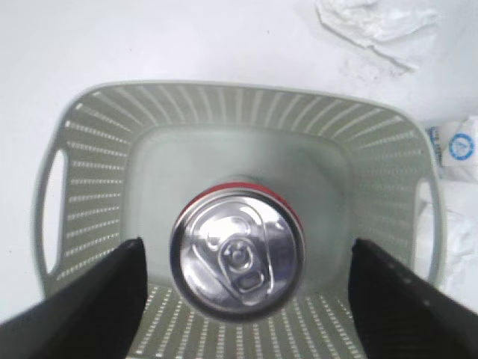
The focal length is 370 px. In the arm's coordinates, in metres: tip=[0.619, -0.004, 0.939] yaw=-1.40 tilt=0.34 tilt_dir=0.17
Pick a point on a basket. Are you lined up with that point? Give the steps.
Basket: pixel (143, 146)
Going straight down, the gripper lands at: (244, 207)
Gap right in the image ≈ -0.080 m
Gap up in the image ≈ 0.047 m
Image right, in the arm's axes = (cos(yaw), sin(yaw)) = (cos(-1.40), sin(-1.40)) = (0.170, -0.985)
Image up, in the arm's axes = (-sin(yaw), cos(yaw)) = (0.985, 0.170)
Move = gap right * image right + gap up * image up = -0.080 * (0.170, -0.985) + 0.047 * (0.985, 0.170) = (0.033, 0.087) m
New position = tip + move = (0.619, -0.004) + (0.033, 0.087) = (0.652, 0.083) m
Distance to move = sqrt(0.033^2 + 0.087^2) = 0.093 m
Lined up (within 0.02 m)? 0.093 >= 0.02, so no
